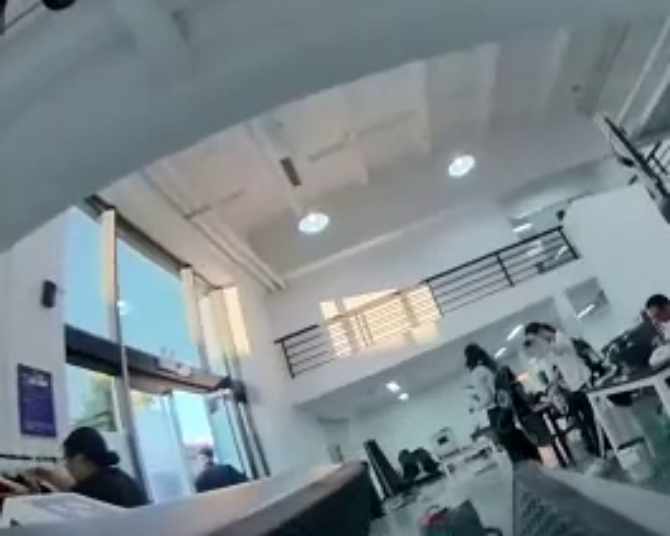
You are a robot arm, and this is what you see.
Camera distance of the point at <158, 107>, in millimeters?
Approx. 1507 mm

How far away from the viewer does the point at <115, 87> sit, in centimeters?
Approx. 147.3 cm

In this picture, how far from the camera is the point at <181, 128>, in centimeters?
Approx. 155.7 cm

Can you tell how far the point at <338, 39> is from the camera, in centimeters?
Approx. 144.5 cm

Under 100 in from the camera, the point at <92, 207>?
Nope

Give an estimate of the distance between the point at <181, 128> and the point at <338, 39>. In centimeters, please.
Approx. 72.0 cm

